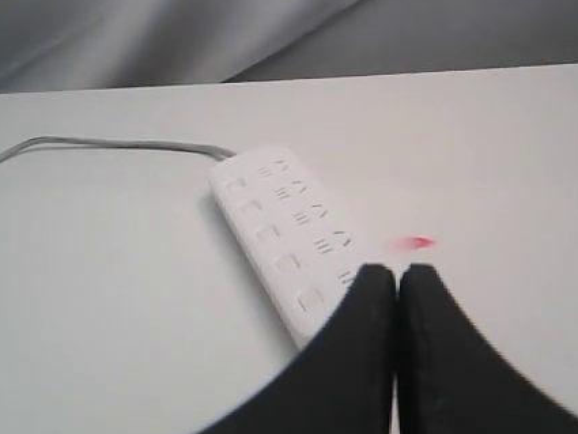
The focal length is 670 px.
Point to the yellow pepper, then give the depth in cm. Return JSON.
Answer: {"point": null, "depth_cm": null}
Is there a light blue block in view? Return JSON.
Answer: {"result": false}
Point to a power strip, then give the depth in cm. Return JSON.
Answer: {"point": [287, 237], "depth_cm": 45.2}
